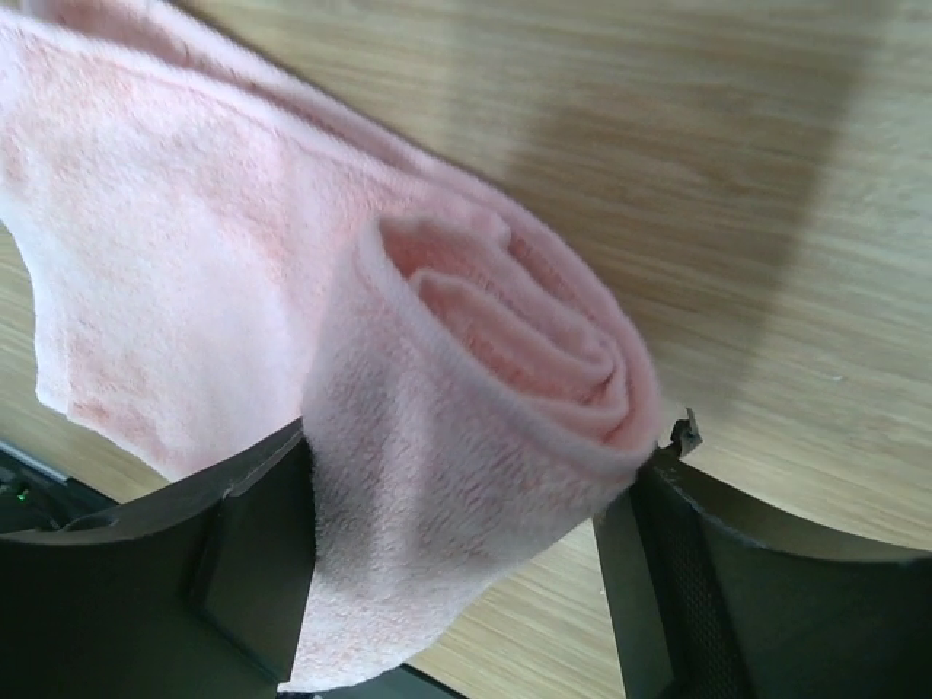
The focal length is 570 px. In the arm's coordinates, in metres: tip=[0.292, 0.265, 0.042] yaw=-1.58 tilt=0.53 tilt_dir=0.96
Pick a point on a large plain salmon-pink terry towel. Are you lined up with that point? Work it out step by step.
Large plain salmon-pink terry towel: pixel (251, 261)
Where the gripper would land: (457, 417)
Offset right in the picture ≈ -0.084 m
Offset up in the picture ≈ 0.019 m
Picture right, in the arm's axes = (cos(yaw), sin(yaw)) = (cos(-1.58), sin(-1.58)) = (-0.009, -1.000)
Picture up, in the arm's axes = (-sin(yaw), cos(yaw)) = (1.000, -0.009)
Move = offset right × picture right + offset up × picture up = -0.084 × (-0.009, -1.000) + 0.019 × (1.000, -0.009) = (0.020, 0.084) m
Goal = tip + move = (0.292, 0.265) + (0.020, 0.084) = (0.312, 0.349) m
Length of the move = √(0.020² + 0.084²) = 0.086 m
Lined up (within 0.02 m)? 0.086 ≥ 0.02, so no
